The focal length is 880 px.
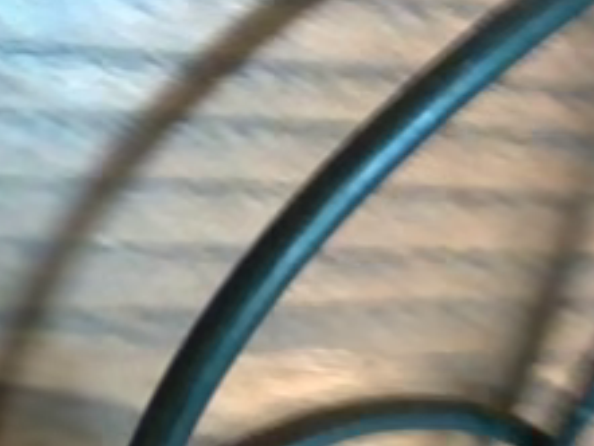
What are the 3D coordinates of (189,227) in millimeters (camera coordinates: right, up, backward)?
(-11, 0, -90)

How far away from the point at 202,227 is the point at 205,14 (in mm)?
21

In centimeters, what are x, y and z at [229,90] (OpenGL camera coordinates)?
(-0.7, 1.3, -8.8)

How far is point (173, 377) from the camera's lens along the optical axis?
85mm

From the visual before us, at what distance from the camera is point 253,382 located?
9.9cm

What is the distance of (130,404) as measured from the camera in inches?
3.61

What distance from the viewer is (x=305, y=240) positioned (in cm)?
8.9

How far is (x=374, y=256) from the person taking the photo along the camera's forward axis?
104 millimetres

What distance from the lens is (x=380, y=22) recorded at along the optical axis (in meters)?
0.096

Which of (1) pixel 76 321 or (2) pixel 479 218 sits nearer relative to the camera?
(1) pixel 76 321

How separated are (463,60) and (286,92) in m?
0.020

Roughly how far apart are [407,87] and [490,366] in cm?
4.1

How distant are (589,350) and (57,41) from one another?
85 millimetres

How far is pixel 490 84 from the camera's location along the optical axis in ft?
0.346

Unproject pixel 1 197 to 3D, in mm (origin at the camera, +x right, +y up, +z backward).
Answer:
(-27, 3, -79)

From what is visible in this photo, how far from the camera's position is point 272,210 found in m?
0.095

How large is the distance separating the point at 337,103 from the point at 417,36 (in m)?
0.011

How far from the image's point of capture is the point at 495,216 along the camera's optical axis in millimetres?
111

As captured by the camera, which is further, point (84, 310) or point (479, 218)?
point (479, 218)
